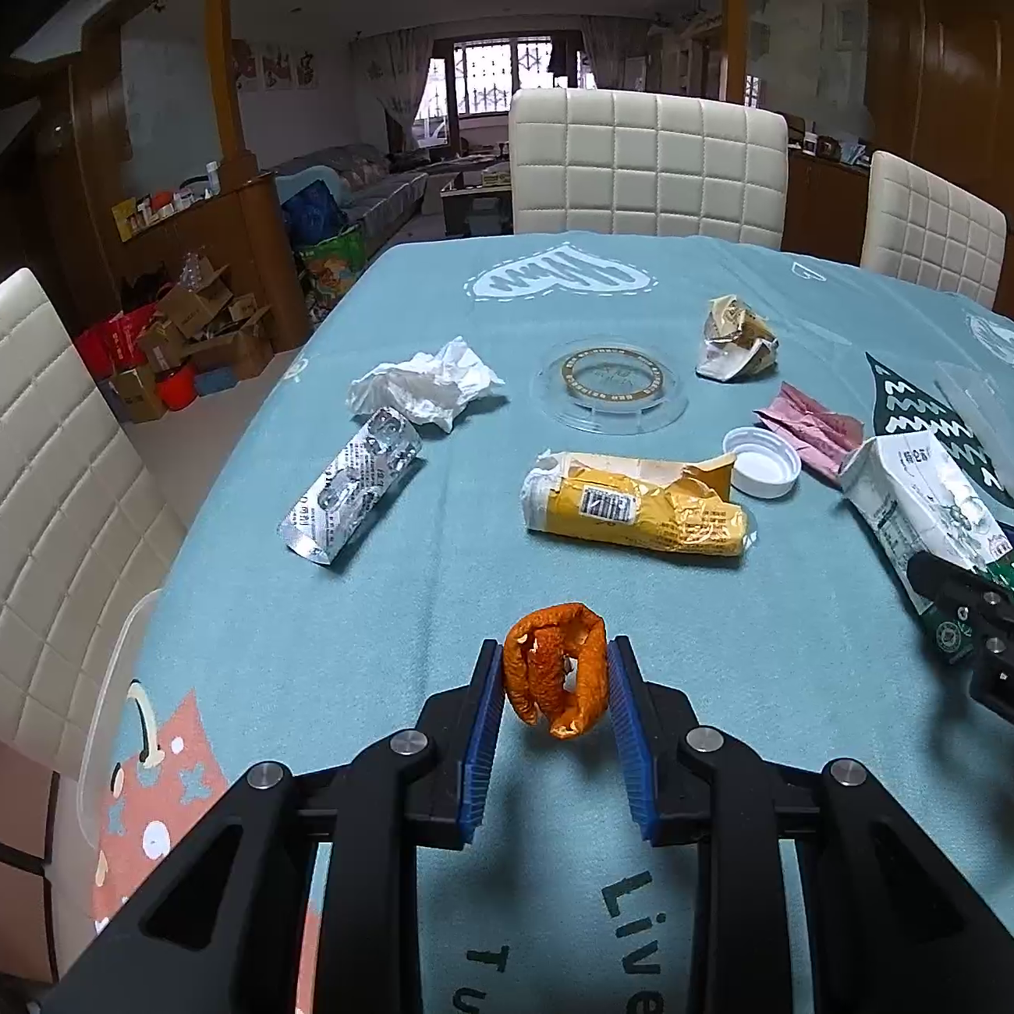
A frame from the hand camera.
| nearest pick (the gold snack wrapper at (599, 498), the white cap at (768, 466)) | gold snack wrapper |
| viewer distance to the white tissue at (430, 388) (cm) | 23.1 |
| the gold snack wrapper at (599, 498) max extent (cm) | 8.5 |
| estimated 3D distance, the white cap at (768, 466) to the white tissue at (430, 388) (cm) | 17.4 |
